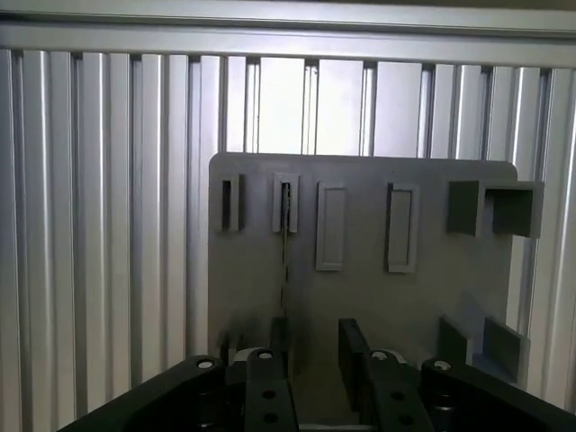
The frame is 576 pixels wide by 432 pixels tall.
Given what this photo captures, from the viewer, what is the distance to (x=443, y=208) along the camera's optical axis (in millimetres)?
238

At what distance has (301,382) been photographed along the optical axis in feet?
0.813

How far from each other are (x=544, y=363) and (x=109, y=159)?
1.125ft

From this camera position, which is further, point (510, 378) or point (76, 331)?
point (76, 331)

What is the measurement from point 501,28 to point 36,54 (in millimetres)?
316

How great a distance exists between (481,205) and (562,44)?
140 millimetres

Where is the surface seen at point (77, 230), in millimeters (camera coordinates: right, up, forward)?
(-148, -8, 249)

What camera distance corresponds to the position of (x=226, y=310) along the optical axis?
24.3 cm

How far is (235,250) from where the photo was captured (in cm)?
24.0

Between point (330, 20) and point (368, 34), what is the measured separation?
29 mm

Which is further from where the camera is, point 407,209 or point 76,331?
point 76,331

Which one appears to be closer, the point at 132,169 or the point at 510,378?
the point at 510,378

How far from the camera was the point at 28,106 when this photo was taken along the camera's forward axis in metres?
0.242

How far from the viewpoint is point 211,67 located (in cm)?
24.0

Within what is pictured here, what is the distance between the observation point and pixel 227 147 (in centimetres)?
24.3

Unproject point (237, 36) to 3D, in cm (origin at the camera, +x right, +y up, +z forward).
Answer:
(-3.4, 12.4, 23.8)

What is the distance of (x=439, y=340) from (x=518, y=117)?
0.163m

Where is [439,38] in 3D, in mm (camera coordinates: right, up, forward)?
(105, 125, 241)

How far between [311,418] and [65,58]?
30.4cm

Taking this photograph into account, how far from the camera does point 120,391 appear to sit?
0.834 feet

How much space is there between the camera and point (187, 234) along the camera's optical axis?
24.9cm
